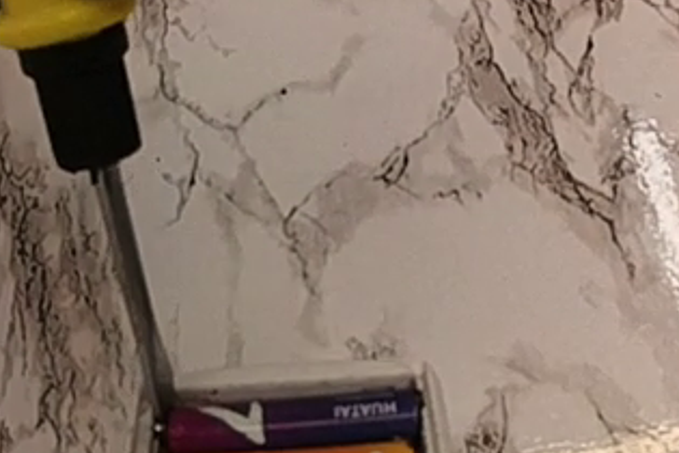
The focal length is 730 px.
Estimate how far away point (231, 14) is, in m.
0.26
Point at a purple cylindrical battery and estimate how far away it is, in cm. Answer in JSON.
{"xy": [365, 415], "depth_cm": 11.9}
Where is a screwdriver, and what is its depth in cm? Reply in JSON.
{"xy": [63, 22], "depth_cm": 7.9}
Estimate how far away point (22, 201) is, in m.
0.27
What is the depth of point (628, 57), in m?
0.21
